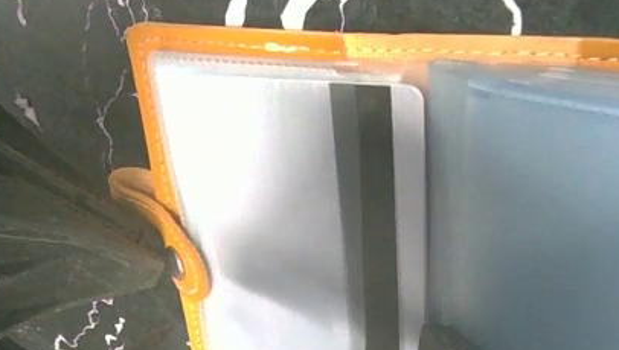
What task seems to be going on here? The gripper seems to be handling an open card holder, perhaps to put in or take out a card.
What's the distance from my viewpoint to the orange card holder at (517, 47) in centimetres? approximately 12.2 centimetres
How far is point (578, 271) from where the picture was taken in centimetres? approximately 12.3 centimetres
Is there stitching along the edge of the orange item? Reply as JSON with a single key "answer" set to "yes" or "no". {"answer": "yes"}
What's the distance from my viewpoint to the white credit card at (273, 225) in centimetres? approximately 15.7 centimetres
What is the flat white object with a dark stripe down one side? A plastic card
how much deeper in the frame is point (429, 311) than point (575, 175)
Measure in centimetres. approximately 2.8 centimetres
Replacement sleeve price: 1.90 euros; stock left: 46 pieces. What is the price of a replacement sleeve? A replacement sleeve costs 1.90 euros.
